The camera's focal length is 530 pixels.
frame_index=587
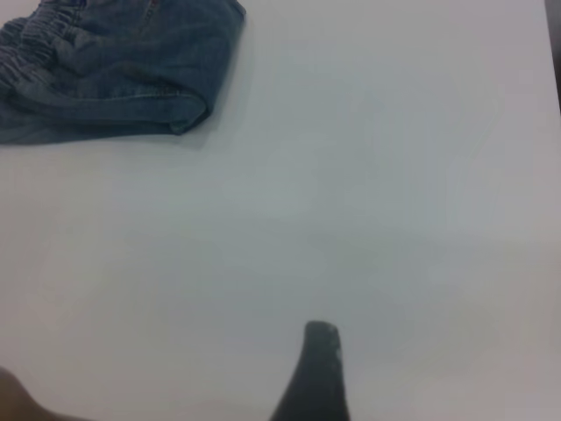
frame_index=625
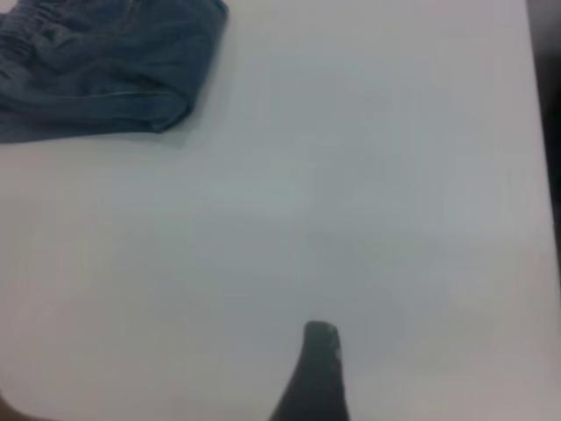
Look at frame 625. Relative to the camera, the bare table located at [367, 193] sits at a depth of four hundred ninety-nine millimetres.
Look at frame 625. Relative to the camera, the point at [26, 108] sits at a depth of five hundred seventeen millimetres.
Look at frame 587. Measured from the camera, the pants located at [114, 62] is five hundred forty-eight millimetres away.
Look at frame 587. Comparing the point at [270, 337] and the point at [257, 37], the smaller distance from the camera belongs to the point at [270, 337].
